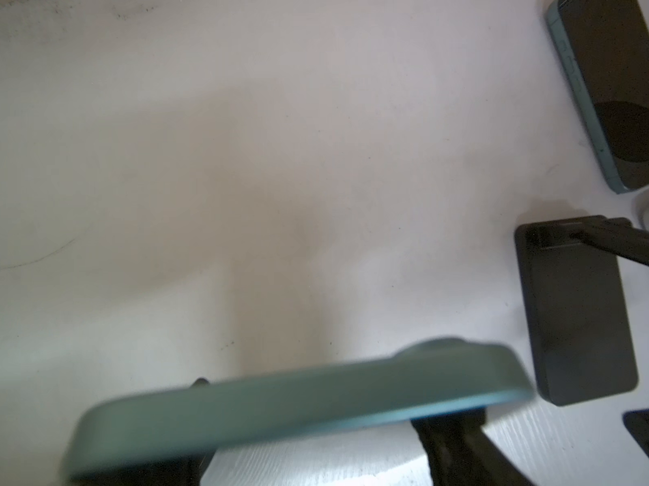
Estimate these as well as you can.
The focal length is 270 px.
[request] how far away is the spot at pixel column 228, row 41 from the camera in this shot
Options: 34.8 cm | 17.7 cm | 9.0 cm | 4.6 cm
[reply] 17.7 cm
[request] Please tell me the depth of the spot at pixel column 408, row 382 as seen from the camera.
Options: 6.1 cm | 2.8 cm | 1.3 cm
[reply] 6.1 cm
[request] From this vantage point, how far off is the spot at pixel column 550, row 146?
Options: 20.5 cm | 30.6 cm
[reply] 20.5 cm
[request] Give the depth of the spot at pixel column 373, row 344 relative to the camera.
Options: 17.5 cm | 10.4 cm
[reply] 17.5 cm
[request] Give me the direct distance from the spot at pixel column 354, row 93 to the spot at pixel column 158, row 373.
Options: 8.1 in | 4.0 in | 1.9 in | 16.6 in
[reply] 8.1 in
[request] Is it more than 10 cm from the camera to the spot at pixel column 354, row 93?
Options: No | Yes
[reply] Yes
